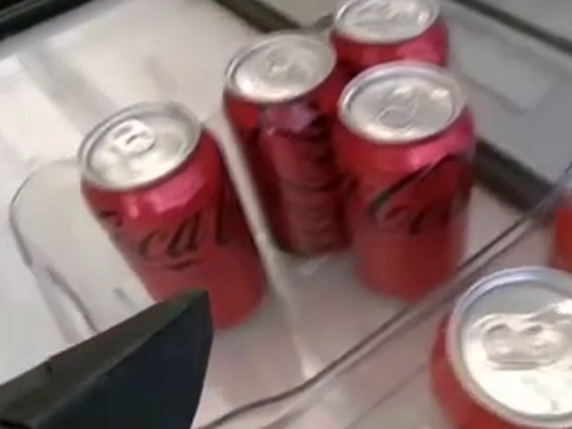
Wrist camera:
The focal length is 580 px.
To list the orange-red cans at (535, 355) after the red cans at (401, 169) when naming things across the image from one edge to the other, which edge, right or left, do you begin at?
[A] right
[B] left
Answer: B
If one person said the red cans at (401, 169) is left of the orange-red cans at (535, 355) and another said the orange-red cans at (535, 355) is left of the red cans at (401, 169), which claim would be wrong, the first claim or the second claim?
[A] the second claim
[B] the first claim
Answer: A
